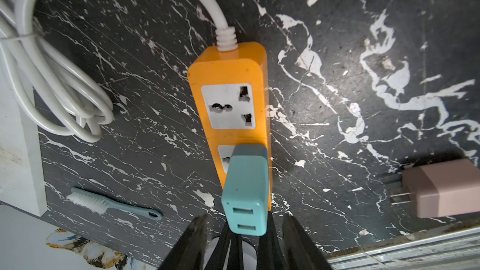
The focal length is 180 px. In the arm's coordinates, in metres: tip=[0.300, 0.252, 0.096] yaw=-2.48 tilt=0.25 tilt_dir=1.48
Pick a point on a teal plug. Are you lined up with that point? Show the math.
Teal plug: pixel (244, 198)
Where the gripper would land: (262, 124)
Offset right in the picture ≈ -0.002 m
Offset up in the picture ≈ 0.005 m (measured parallel to the ground, though from here the point appears below the landing spot)
Picture right, in the arm's axes = (cos(yaw), sin(yaw)) = (cos(-2.48), sin(-2.48)) = (-0.789, -0.614)
Picture up, in the arm's axes = (-sin(yaw), cos(yaw)) = (0.614, -0.789)
Move = offset right × picture right + offset up × picture up = -0.002 × (-0.789, -0.614) + 0.005 × (0.614, -0.789) = (0.005, -0.003) m
New position = tip + move = (0.300, 0.252) + (0.005, -0.003) = (0.305, 0.249) m
Distance to move = √(0.005² + (-0.003)²) = 0.006 m
Lined up (within 0.02 m)? 0.006 < 0.02, so yes
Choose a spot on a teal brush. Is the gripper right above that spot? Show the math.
Teal brush: pixel (86, 199)
Where the gripper would land: (262, 124)
Offset right in the picture ≈ -0.282 m
Offset up in the picture ≈ -0.176 m
Picture right, in the arm's axes = (cos(yaw), sin(yaw)) = (cos(-2.48), sin(-2.48)) = (-0.789, -0.614)
Picture up, in the arm's axes = (-sin(yaw), cos(yaw)) = (0.614, -0.789)
Move = offset right × picture right + offset up × picture up = -0.282 × (-0.789, -0.614) + (-0.176) × (0.614, -0.789) = (0.114, 0.312) m
New position = tip + move = (0.300, 0.252) + (0.114, 0.312) = (0.414, 0.564) m
Distance to move = √(0.114² + 0.312²) = 0.332 m
Lined up (within 0.02 m)? 0.332 ≥ 0.02, so no
